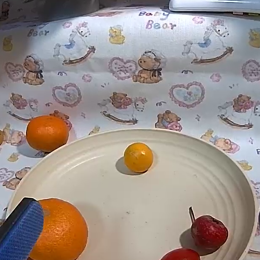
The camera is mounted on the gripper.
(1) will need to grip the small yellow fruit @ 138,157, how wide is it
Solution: 2.8 centimeters
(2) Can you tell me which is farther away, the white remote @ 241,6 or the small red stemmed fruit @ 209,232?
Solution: the white remote
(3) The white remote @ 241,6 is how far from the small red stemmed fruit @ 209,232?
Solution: 18.9 centimeters
